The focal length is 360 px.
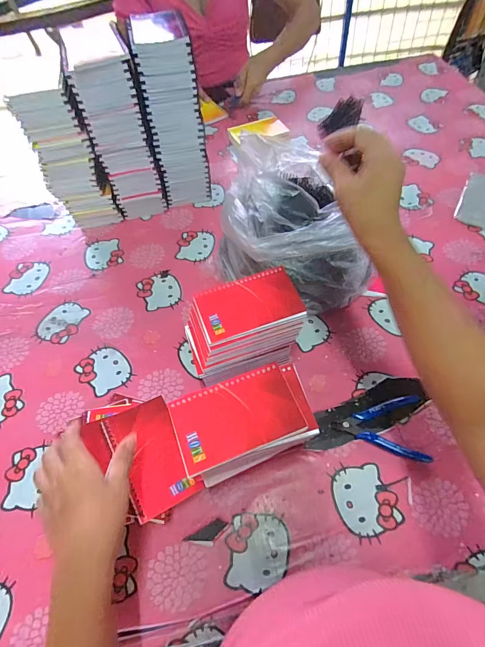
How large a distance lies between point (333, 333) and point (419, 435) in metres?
0.188

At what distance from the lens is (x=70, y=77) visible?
51.7cm

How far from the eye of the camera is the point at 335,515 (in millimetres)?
430

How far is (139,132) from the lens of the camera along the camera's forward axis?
60.7 centimetres

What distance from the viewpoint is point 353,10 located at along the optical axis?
4.898ft

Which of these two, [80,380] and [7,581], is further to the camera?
[80,380]

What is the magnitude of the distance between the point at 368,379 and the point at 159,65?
0.578 m

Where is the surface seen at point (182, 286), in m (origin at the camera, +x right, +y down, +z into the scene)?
(-0.108, -0.066, 0.642)

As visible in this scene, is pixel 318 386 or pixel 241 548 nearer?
pixel 241 548

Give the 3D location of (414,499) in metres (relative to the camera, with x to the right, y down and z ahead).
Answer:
(0.210, 0.215, 0.435)

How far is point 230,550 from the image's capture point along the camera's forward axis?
0.414 metres

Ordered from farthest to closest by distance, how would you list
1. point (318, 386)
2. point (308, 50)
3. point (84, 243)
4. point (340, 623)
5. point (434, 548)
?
point (308, 50) > point (84, 243) > point (318, 386) > point (434, 548) > point (340, 623)

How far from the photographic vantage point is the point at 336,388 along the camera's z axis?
518mm

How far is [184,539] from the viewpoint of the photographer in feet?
1.387

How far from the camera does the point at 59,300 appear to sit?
639 mm

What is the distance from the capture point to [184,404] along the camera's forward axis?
0.388 metres

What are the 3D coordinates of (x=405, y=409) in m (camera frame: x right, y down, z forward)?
(0.225, 0.119, 0.490)

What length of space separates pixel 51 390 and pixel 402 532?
512 millimetres

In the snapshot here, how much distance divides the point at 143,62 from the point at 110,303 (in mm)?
384

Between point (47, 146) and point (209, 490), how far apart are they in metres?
0.602

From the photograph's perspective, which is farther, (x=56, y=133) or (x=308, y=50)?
(x=308, y=50)

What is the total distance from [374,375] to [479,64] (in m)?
2.149

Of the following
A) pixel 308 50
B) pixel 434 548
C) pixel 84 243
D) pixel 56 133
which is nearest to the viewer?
pixel 434 548
